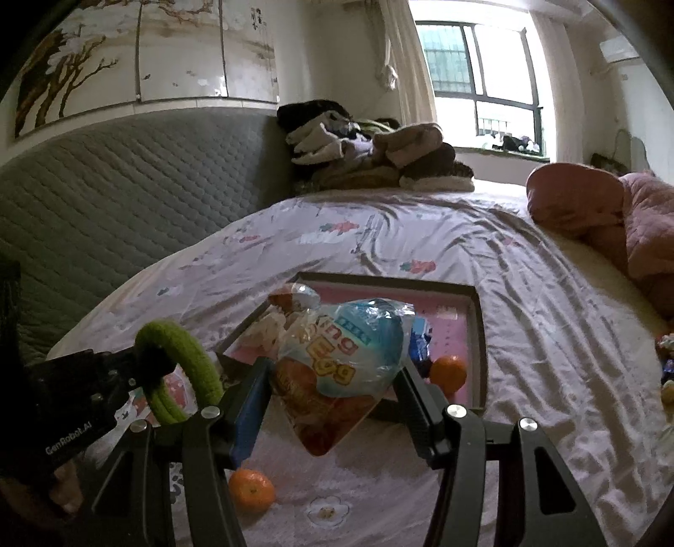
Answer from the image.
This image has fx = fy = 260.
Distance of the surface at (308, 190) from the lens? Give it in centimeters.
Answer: 134 cm from the camera.
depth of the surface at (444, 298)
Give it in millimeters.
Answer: That's 371 mm.
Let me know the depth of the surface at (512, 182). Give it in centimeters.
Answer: That's 210 cm.
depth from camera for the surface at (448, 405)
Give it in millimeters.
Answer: About 79 mm from the camera.
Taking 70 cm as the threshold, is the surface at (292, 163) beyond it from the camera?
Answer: yes
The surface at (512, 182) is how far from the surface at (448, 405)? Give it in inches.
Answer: Straight line: 119 in.
